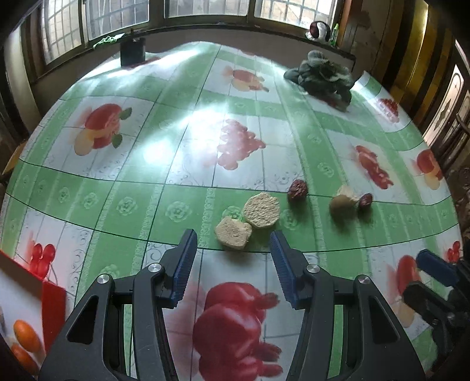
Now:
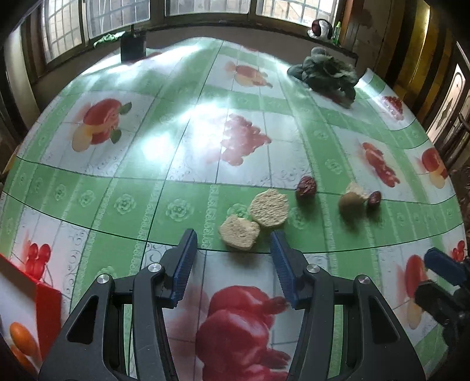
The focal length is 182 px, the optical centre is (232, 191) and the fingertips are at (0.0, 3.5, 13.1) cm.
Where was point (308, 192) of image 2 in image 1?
[299, 195]
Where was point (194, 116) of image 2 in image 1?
[192, 121]
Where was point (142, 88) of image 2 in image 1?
[142, 92]
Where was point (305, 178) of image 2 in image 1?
[297, 181]
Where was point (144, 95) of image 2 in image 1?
[144, 100]
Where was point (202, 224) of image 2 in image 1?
[199, 225]
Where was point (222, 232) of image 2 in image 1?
[217, 232]
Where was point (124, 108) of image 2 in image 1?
[125, 113]
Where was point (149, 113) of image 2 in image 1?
[149, 118]
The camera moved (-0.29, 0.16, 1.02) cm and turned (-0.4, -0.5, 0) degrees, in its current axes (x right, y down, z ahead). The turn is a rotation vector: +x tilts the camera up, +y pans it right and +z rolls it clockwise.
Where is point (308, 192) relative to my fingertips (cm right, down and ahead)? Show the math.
Same point in image 1: (299, 195)
Lens distortion: small
Without the rotation = (299, 195) rotated by (0.4, 0.5, 0) degrees = (301, 194)
Disparity in x = 301 − 308 = -7 px, too small to triangulate
Estimated depth ≈ 14.0 cm
Right of the camera ≈ 6.2 cm
Down from the camera ≈ 0.1 cm
From the fingertips = (right, down, depth) − fingertips = (6.2, 0.1, 14.0) − (0.0, 3.5, 13.1) = (6.2, -3.4, 0.9) cm
Between the fingers? no
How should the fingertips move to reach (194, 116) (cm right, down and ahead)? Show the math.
Same point in image 1: (192, 121)
Lens distortion: small
Without the rotation = (192, 121) rotated by (0.4, 0.5, 0) degrees = (194, 120)
Disparity in y = 120 − 116 = 4 px, too small to triangulate
Estimated depth ≈ 21.5 cm
Right of the camera ≈ -5.0 cm
Down from the camera ≈ -9.7 cm
From the fingertips = (right, down, depth) − fingertips = (-5.0, -9.7, 21.5) − (0.0, 3.5, 13.1) = (-5.0, -13.2, 8.4) cm
Between the fingers? no
